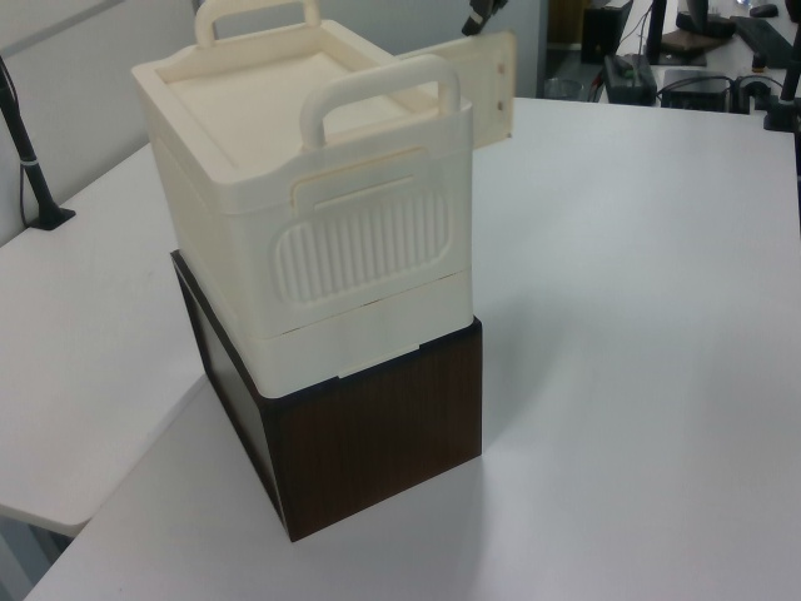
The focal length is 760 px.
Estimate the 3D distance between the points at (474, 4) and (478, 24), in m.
0.04
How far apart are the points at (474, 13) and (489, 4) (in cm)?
4.6
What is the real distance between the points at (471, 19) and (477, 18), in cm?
0.8
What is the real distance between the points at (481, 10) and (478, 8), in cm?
0.5
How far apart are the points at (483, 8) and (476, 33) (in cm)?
4.9
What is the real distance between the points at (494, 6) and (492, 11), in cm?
0.7
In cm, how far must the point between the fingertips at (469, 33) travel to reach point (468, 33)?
0.7
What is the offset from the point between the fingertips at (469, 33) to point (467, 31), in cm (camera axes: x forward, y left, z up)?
-0.6, 0.4, 0.0
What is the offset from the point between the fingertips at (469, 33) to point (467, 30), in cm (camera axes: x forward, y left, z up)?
-1.3, 0.4, -0.1
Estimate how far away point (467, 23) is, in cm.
101.0
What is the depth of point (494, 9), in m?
1.00
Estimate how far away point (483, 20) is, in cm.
100.5
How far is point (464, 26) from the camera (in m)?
1.01
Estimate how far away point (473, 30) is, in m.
1.01
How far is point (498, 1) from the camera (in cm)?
97.4
